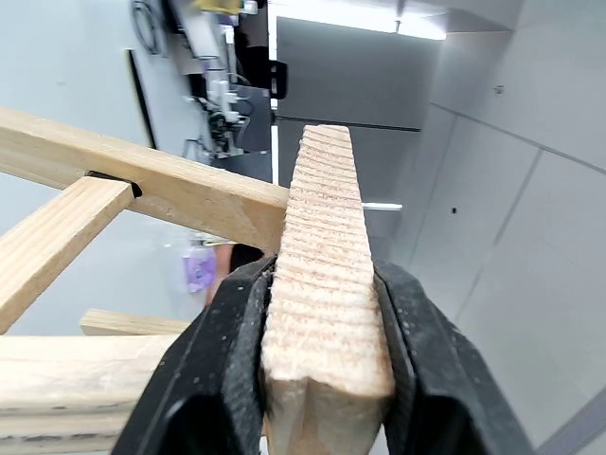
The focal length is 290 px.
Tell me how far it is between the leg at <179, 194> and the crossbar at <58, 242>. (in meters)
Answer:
0.046
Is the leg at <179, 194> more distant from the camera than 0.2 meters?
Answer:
No
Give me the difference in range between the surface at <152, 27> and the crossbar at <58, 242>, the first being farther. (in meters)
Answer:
0.481
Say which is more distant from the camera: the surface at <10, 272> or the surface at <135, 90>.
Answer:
surface at <135, 90>
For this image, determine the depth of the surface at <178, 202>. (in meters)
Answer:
0.132
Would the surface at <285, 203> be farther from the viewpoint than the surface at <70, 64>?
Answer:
No
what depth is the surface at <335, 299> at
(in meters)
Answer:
0.074
